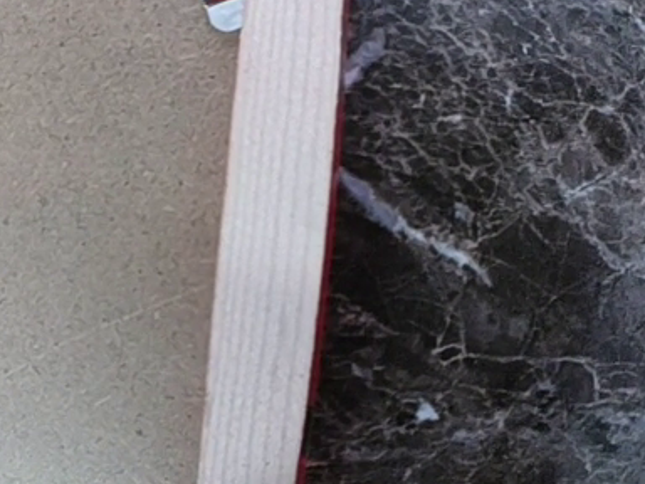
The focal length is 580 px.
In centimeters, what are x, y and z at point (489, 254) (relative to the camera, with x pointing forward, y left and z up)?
(10.2, -3.0, -0.2)

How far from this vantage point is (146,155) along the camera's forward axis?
0.320ft

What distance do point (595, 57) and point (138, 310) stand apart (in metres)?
0.099

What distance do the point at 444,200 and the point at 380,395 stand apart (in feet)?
0.121

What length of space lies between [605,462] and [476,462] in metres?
0.027

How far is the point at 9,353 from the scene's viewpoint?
0.314ft

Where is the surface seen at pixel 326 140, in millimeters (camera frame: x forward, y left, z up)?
(89, -1, 16)

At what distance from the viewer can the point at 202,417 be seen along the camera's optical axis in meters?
0.096

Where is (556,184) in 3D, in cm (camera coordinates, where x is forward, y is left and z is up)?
(10.1, -4.4, 1.1)

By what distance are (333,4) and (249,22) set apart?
0.014 meters

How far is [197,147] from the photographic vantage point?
0.321ft

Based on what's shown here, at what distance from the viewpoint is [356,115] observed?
105 mm

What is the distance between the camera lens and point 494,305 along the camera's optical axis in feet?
0.332

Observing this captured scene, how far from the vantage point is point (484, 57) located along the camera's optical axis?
0.340 feet

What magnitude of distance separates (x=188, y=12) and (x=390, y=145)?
44 millimetres

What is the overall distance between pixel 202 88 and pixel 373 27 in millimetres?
35

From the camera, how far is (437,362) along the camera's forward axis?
102 mm

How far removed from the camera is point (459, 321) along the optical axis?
0.102 m
